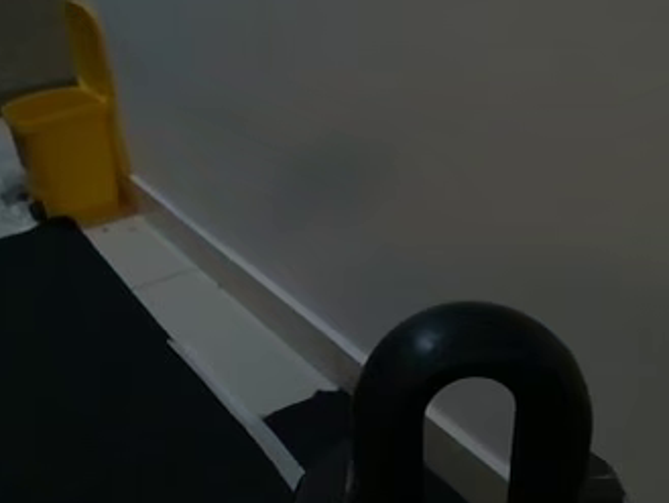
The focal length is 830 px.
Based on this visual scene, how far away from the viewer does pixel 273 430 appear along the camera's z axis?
1164mm

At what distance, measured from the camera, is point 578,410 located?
0.252 feet

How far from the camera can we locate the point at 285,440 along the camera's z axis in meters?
1.144

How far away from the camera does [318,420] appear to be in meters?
1.181
